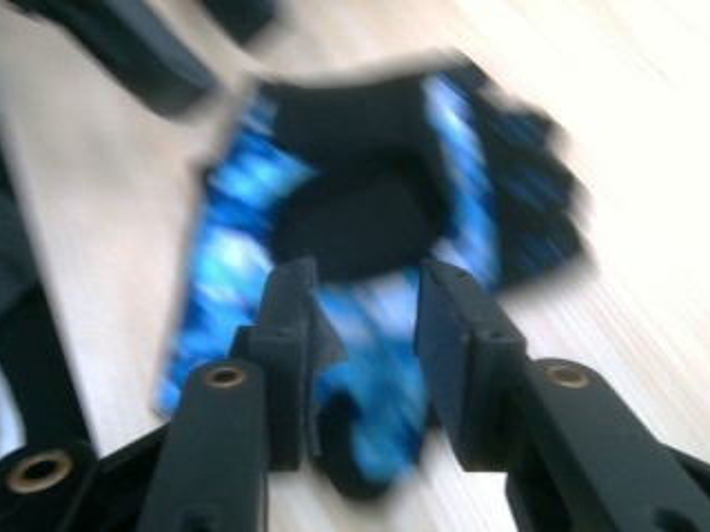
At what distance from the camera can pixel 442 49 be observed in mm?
198

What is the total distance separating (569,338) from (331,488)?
0.083 metres

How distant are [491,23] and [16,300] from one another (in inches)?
9.75

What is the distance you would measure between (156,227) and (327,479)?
3.79 inches

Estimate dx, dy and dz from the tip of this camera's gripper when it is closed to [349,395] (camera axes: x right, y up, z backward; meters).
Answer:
(-0.002, -0.027, -0.012)

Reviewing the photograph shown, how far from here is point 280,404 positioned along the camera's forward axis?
0.069 m

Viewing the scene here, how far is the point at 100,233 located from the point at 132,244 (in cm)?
1.2

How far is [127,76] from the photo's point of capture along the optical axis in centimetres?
12.2

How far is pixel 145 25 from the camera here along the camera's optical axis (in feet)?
0.363

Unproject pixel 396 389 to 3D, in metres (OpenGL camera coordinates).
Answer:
(0.010, -0.032, -0.126)

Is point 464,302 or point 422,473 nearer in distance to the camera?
point 464,302

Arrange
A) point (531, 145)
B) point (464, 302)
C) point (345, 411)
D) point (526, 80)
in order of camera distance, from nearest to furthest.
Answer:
point (464, 302), point (345, 411), point (531, 145), point (526, 80)

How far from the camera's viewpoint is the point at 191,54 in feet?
0.391

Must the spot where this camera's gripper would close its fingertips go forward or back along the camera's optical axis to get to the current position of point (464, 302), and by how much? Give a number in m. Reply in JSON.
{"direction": "back", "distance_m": 0.031}

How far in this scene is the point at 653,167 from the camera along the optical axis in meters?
0.179

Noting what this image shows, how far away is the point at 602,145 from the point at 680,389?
0.088 m

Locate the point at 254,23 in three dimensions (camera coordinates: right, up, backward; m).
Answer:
(-0.031, 0.075, -0.147)

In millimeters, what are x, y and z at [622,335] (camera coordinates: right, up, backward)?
(81, -21, -152)

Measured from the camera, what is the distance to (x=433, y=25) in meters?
0.204

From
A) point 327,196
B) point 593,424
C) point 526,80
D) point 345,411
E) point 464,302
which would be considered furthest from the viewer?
point 526,80

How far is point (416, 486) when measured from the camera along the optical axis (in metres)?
0.130

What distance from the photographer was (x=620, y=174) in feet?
0.580

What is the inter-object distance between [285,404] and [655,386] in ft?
0.409

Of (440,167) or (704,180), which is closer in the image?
(440,167)

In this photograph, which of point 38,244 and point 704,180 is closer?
point 38,244

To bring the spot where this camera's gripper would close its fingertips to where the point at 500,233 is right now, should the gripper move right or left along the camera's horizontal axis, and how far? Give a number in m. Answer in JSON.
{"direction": "right", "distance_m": 0.044}

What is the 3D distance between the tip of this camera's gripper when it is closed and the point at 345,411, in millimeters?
33
